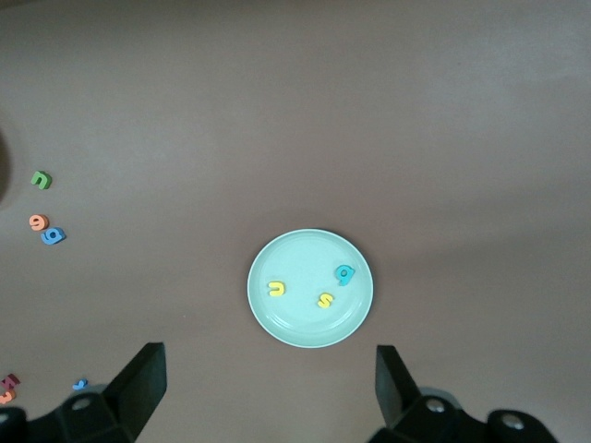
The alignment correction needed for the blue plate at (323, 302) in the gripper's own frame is 5.7 centimeters to the right and 11.7 centimeters down.
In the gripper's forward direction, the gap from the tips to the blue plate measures 40.7 centimeters.
